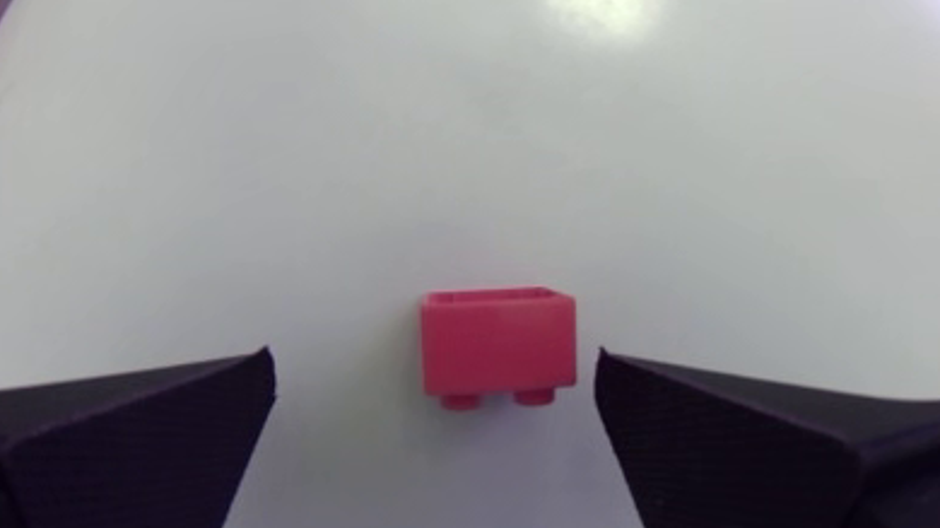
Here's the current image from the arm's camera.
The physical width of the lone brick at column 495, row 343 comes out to 2.2 cm.
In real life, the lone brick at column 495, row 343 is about 3.2 cm long.
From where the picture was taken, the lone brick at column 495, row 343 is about 10.8 cm away.
